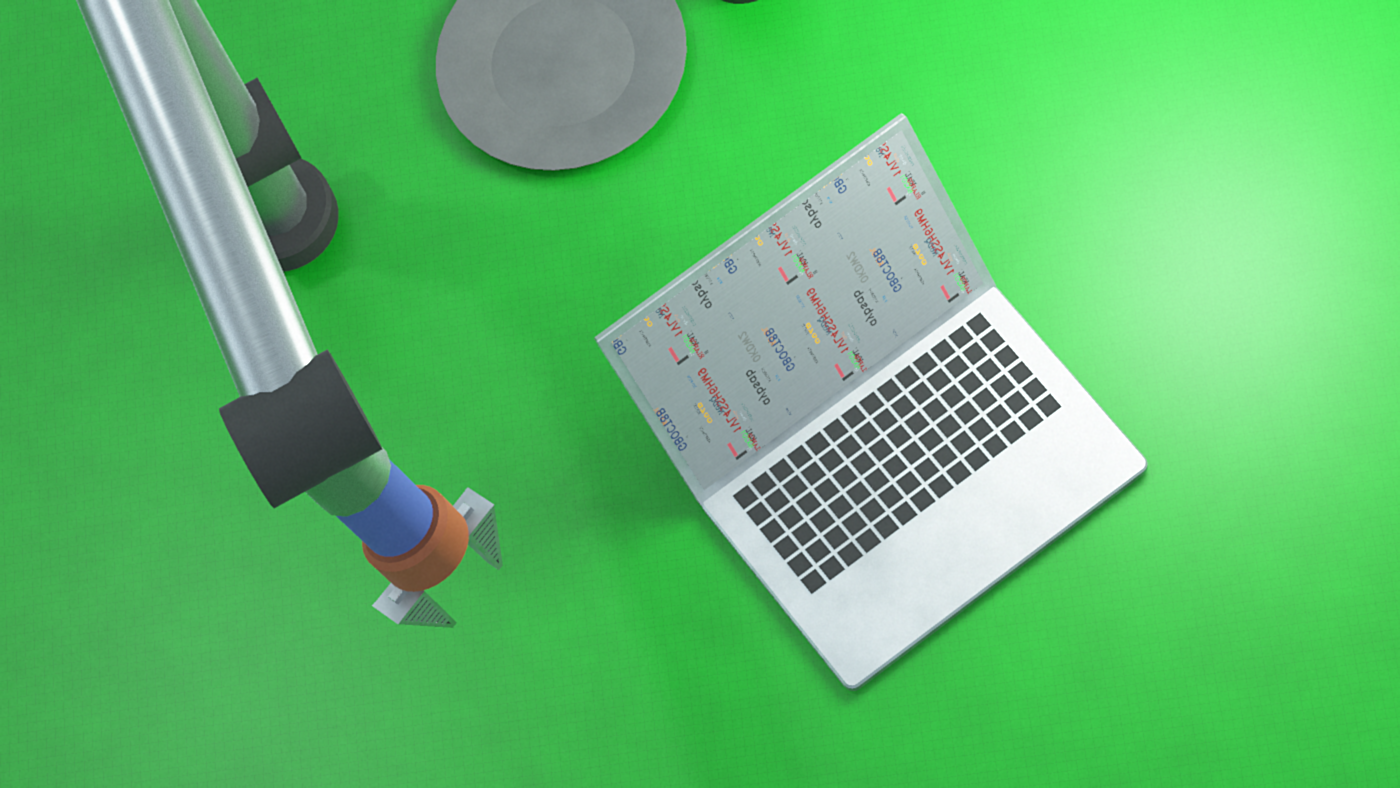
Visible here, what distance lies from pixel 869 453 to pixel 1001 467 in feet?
0.36

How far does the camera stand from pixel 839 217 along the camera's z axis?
2.76 meters

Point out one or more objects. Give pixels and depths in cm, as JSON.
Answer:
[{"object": "laptop", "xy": [867, 408], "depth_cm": 282.8}]

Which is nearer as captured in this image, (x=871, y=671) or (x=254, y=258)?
(x=254, y=258)

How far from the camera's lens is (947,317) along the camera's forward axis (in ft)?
9.34

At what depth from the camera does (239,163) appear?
2798mm

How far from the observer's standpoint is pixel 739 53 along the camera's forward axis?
2.98 metres

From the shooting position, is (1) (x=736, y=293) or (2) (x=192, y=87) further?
(1) (x=736, y=293)

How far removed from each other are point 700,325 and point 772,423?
0.12m

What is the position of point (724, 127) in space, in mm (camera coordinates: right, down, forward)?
(22, -234, 2957)

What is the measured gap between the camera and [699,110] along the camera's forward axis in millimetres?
2966

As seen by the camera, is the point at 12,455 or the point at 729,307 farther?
the point at 12,455

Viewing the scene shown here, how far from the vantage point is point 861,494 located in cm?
280.1

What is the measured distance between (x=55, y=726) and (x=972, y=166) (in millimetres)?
917

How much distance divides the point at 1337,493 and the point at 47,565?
1.09 meters

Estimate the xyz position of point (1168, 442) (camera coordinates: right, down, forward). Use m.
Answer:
(0.390, 0.040, 2.796)

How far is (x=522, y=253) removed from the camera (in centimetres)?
293.8

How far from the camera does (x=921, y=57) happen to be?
2.96m
